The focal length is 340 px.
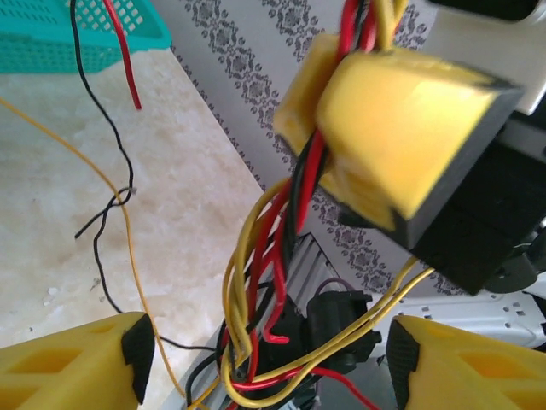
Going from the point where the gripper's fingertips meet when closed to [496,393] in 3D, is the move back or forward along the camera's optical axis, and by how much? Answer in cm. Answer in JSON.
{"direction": "back", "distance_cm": 3.7}

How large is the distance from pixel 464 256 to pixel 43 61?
1.326 feet

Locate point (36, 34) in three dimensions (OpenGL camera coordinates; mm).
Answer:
(-179, 134, -258)

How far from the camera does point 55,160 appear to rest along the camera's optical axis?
0.340 m

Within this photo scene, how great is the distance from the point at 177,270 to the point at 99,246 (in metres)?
0.096

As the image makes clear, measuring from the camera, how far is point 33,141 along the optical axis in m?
0.330

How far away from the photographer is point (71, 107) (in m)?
0.385

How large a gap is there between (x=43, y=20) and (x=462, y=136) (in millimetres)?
504

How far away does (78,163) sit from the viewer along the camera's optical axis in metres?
0.359

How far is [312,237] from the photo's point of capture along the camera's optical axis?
73.5 centimetres

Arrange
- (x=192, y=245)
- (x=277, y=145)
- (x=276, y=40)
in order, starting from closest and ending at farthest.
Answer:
(x=192, y=245)
(x=276, y=40)
(x=277, y=145)

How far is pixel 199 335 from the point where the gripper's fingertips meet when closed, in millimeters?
319

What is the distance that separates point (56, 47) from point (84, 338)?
339mm

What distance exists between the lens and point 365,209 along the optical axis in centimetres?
10.6

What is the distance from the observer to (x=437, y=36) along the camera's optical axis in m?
0.147

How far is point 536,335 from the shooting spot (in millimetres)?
351

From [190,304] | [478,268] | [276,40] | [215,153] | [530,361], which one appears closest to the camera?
[530,361]

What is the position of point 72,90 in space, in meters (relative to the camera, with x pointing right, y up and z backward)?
(-0.232, 0.139, -0.397)

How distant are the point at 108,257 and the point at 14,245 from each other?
81mm

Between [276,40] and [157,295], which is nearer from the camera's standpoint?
[157,295]

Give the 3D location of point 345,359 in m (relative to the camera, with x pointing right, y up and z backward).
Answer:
(0.086, -0.165, -0.365)

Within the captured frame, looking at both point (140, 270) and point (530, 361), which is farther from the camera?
point (140, 270)

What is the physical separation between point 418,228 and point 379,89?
0.153 feet

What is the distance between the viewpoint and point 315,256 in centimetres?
70.4

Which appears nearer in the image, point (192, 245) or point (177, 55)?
point (192, 245)

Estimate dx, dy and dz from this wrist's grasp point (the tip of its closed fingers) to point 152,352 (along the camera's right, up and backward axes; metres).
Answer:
(-0.034, -0.007, -0.002)

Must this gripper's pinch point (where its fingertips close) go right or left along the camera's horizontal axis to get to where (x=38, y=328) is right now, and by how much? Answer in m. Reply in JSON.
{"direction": "left", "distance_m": 0.183}
